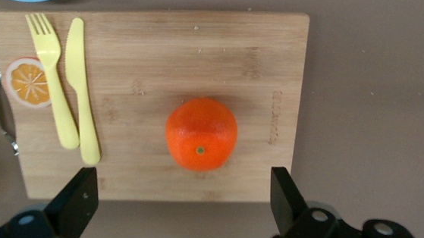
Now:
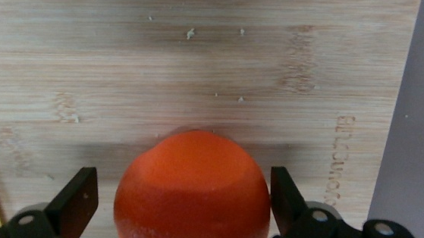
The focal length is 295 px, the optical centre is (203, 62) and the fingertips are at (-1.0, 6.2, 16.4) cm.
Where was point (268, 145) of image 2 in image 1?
[239, 106]
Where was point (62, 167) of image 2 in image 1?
[133, 118]
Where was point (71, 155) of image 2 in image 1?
[138, 112]
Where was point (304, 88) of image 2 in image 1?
[255, 77]
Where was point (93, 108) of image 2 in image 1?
[151, 87]
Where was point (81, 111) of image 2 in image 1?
[145, 88]
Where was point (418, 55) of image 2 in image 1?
[310, 60]
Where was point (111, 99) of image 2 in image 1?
[160, 82]
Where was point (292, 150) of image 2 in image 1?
[251, 109]
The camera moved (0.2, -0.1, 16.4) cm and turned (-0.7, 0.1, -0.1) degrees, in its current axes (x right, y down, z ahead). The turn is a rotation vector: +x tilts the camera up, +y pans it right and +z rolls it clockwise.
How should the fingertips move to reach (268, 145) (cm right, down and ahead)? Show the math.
In image 1: (239, 106)
Lens distortion: small
With the camera's turn undone = (239, 106) rotated by (0.7, -0.1, 0.1) degrees = (238, 102)
Disparity in y = 102 − 145 = -43 px
Pixels from centre = 102 − 62 = 40 px
Depth = (focal length × move down − pixels from centre × move ahead) ÷ disparity = (295 × (-0.1) − 40 × 16.4) ÷ (-43) = (-29.5 − 656) ÷ (-43) = -685.5 ÷ (-43) = 15.9 cm
Right of the camera = (x − centre x) × depth ÷ focal length = (268 − 203) × 15.9 ÷ 295 = 3.5 cm
Down from the camera = (y − centre y) × depth ÷ focal length = (145 − 62) × 15.9 ÷ 295 = 4.5 cm
Offset = (right, down, depth) − fingertips = (3.5, 4.5, 15.9) − (-1.0, 6.2, 16.4) = (4.5, -1.7, -0.5) cm
Would the fingertips close on that exact spot? maybe
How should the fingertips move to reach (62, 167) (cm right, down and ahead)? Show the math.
In image 1: (133, 118)
Lens distortion: small
With the camera's turn undone = (133, 118) rotated by (0.7, -0.1, 0.1) degrees = (133, 114)
Disparity in x = 133 − 62 = 71 px
Pixels from centre = 133 − 203 = -70 px
Depth = (focal length × move right − pixels from centre × move ahead) ÷ disparity = (295 × 0.2 − (-70) × 16.4) ÷ 71 = (59 − (-1148)) ÷ 71 = 1207 ÷ 71 = 17.0 cm
Right of the camera = (x − centre x) × depth ÷ focal length = (62 − 203) × 17.0 ÷ 295 = -8.1 cm
Down from the camera = (y − centre y) × depth ÷ focal length = (167 − 62) × 17.0 ÷ 295 = 6.1 cm
Offset = (right, down, depth) − fingertips = (-8.1, 6.1, 17.0) − (-1.0, 6.2, 16.4) = (-7.1, -0.1, 0.6) cm
Would the fingertips close on that exact spot? no
